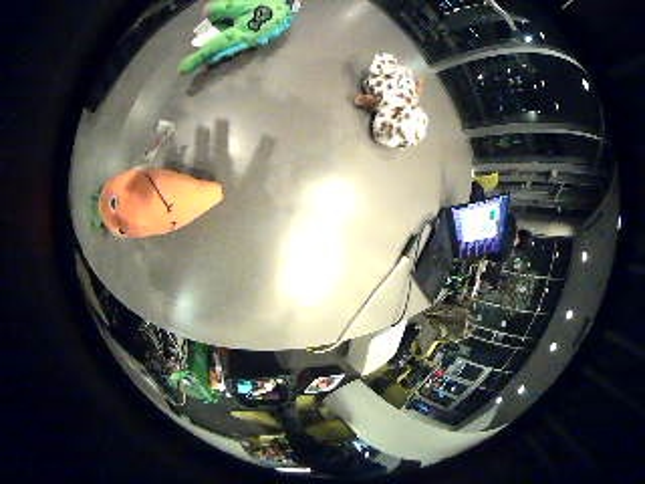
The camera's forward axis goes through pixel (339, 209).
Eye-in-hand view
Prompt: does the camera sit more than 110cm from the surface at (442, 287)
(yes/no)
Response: no

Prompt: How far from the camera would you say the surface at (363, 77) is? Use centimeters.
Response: 23.9cm

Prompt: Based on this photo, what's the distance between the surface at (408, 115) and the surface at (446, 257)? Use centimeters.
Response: 56.7cm

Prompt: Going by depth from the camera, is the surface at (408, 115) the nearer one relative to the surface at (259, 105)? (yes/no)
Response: no

